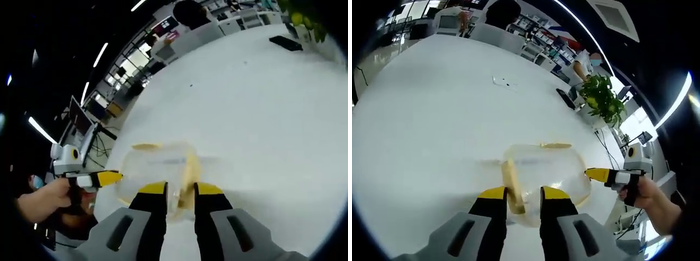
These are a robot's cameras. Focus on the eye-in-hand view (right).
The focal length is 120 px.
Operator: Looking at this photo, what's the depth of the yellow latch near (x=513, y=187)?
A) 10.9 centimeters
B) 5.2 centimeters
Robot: A)
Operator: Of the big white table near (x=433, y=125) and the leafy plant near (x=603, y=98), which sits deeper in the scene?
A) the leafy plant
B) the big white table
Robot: A)
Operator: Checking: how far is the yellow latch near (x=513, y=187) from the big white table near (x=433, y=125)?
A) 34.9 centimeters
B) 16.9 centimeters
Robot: B)
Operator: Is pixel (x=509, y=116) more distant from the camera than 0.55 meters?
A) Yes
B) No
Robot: B)
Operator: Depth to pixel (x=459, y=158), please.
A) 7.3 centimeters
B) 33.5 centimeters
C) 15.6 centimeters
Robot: C)
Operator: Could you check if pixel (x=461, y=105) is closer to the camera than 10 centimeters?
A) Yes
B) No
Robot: B)
